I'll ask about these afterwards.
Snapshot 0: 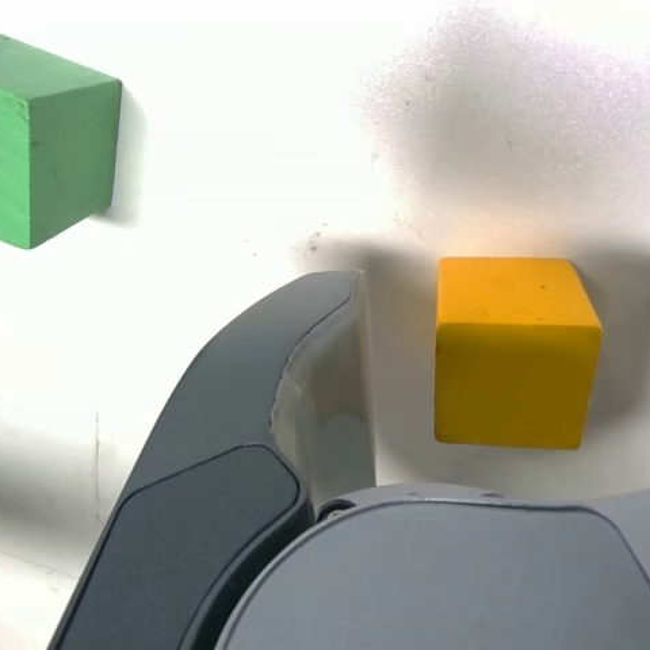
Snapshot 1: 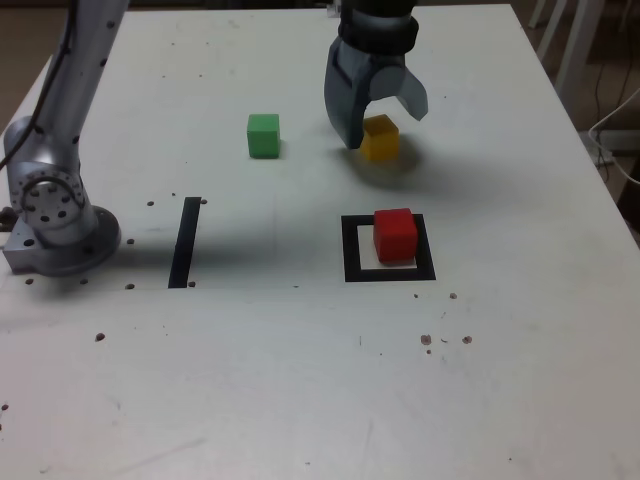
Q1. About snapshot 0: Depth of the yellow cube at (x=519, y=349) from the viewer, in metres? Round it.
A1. 0.12 m from the camera.

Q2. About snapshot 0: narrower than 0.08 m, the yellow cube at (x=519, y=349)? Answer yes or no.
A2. yes

